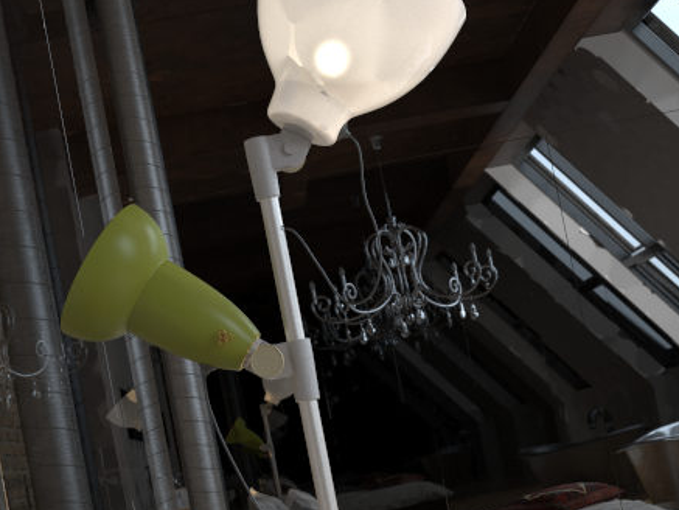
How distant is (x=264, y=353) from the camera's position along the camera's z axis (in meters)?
1.65

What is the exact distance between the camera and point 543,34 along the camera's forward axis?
5517 mm

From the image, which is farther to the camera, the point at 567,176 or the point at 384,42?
the point at 567,176

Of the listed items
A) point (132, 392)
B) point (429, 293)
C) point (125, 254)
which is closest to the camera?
point (125, 254)

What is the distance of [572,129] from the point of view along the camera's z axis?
5465mm

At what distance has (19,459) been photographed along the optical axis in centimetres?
164

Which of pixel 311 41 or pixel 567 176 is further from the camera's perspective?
pixel 567 176

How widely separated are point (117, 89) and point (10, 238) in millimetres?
3297

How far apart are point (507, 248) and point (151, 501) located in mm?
2398

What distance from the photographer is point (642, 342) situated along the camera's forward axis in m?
5.35

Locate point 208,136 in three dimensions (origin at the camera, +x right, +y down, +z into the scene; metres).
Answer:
(-0.50, -0.45, 5.38)

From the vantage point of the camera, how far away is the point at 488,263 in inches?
211

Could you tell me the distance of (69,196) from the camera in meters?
2.84

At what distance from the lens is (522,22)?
5.52 m

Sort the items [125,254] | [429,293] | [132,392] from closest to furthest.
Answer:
[125,254], [132,392], [429,293]

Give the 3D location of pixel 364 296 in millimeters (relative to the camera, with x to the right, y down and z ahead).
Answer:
(96, 160, 5317)

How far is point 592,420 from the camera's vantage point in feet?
17.4

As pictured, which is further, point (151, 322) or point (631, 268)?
point (631, 268)

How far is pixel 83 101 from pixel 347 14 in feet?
7.07

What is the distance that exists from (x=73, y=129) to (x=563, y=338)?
8.65 ft

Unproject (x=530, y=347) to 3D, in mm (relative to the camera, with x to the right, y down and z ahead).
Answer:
(741, 359, 5324)

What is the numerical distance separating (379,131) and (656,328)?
132cm

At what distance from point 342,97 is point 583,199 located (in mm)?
3852
